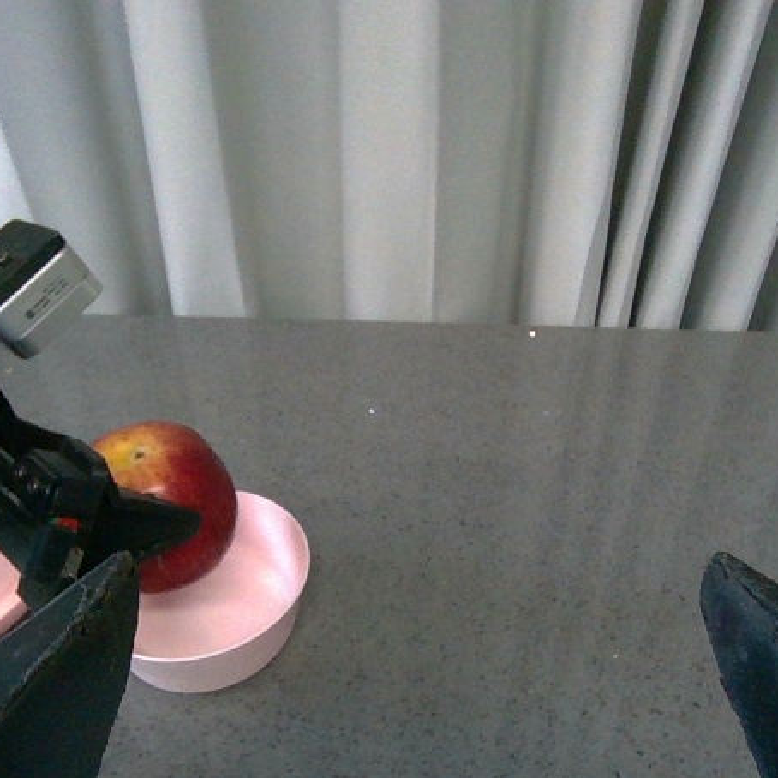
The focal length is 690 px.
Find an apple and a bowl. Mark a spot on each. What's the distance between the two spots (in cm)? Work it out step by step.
Apple: pixel (155, 458), depth ≈ 34.6 cm
Bowl: pixel (209, 633), depth ≈ 38.5 cm
Gap in the image plane ≈ 10.3 cm
Depth gap = 38.5 - 34.6 = 3.9 cm
Total distance = √(gap in the image plane² + depth gap²) = √(10.3² + 3.9²) = 11.0 cm
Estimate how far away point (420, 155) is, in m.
0.636
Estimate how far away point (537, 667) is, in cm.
36.6
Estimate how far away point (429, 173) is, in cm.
64.4
